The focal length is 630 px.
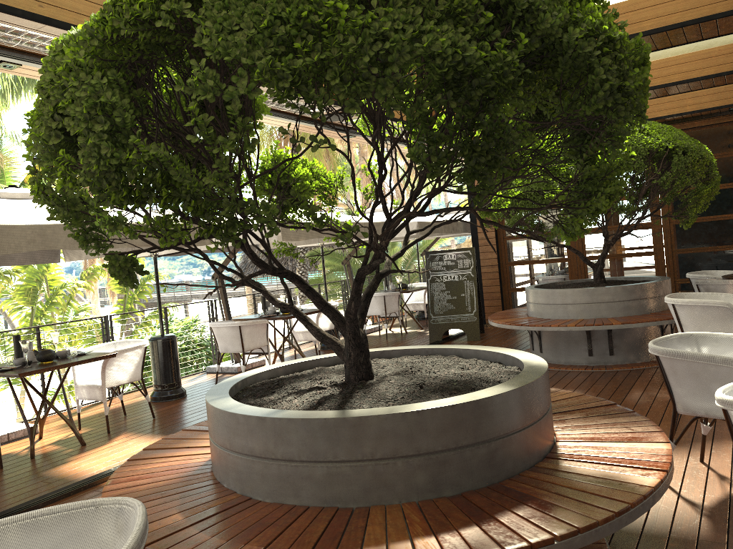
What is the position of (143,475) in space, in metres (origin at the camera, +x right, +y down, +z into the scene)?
(-1.01, 0.97, 2.87)

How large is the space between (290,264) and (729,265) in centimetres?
1932

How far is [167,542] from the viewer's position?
2.13 meters

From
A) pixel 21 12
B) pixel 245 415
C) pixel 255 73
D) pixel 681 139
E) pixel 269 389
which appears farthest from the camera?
pixel 681 139

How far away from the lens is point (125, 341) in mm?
6529

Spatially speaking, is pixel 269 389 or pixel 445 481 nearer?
pixel 445 481

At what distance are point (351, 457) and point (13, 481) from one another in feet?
11.9

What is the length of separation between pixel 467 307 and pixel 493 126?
7.95 meters

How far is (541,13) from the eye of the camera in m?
1.84

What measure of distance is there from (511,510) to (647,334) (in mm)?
5243

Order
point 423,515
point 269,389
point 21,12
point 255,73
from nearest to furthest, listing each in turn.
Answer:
point 255,73 → point 423,515 → point 269,389 → point 21,12

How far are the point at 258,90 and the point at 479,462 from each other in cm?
156

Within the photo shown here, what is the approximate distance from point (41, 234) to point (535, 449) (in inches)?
147

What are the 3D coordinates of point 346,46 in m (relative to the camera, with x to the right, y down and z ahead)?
(-0.05, -0.56, 1.65)

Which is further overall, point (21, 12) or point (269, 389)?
point (21, 12)

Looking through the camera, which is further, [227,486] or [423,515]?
[227,486]

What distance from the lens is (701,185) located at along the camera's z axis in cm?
715

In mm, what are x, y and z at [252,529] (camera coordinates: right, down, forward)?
(-390, 913, 2167)

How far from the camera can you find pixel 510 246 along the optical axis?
10921 millimetres

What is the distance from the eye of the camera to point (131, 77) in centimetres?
199

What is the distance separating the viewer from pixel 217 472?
8.90ft

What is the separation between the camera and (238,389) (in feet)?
10.5

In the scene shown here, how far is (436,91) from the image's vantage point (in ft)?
5.58
